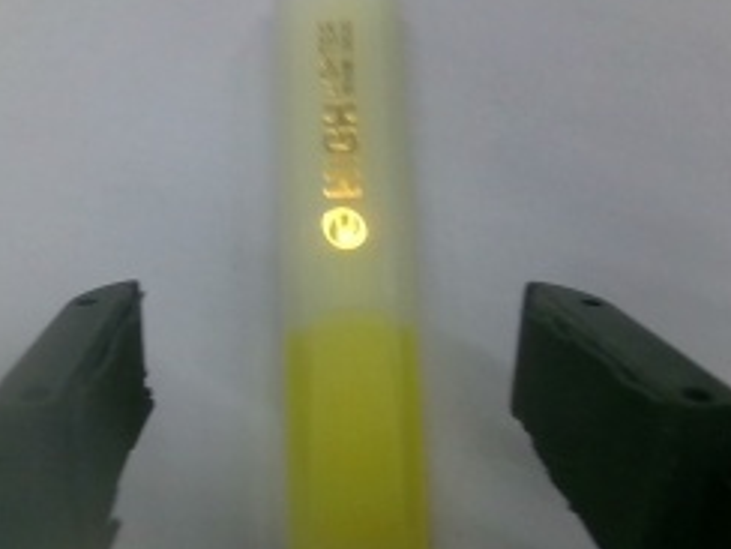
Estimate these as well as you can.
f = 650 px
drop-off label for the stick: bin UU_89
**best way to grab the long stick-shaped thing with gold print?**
gently, across its narrow width

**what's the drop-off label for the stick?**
bin UU_89

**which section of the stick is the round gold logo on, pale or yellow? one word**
pale

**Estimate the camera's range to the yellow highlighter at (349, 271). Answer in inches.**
The camera is 4.8 inches from the yellow highlighter at (349, 271).

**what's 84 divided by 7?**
84 divided by 7 is 12.

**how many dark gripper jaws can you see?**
There are two dark jaws in view.

